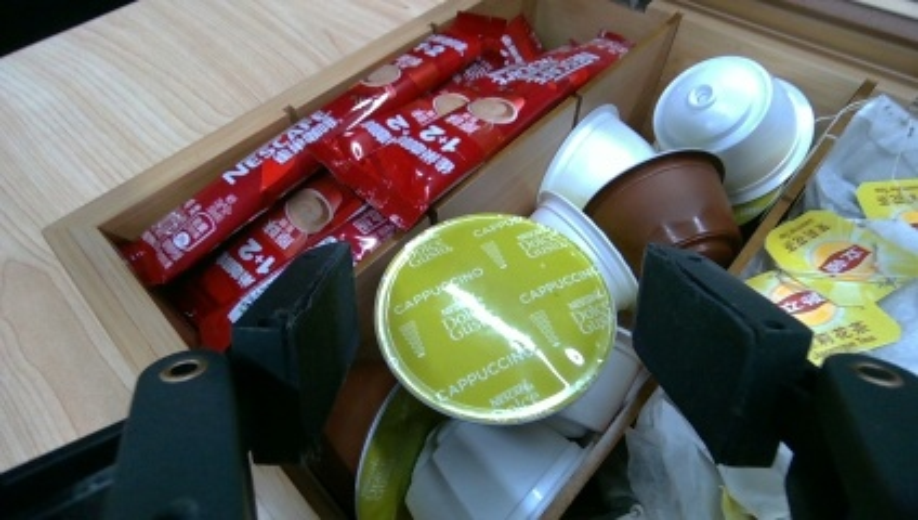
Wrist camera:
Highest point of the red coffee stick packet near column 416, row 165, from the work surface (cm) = 8.3
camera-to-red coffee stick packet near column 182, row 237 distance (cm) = 13.3
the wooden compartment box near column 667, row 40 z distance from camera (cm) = 18.6
